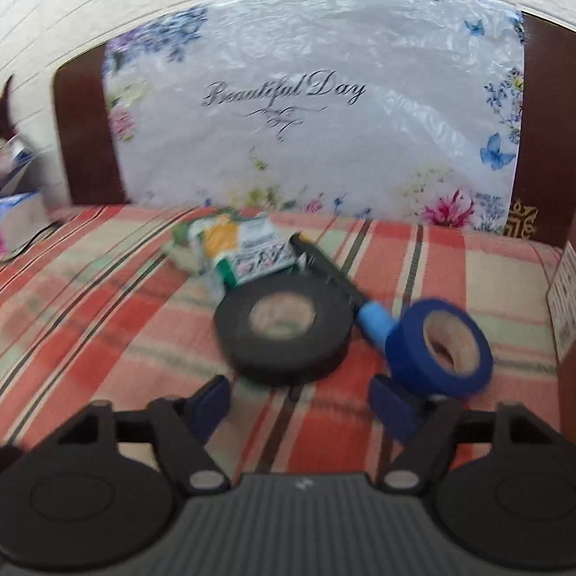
If the robot picked up the black tape roll at (282, 328), which horizontal direction would it need to carry it to reach the blue tape roll at (412, 363)?
right
Is the width of the black tape roll at (282, 328) larger than 17 centimeters? (yes/no)
no
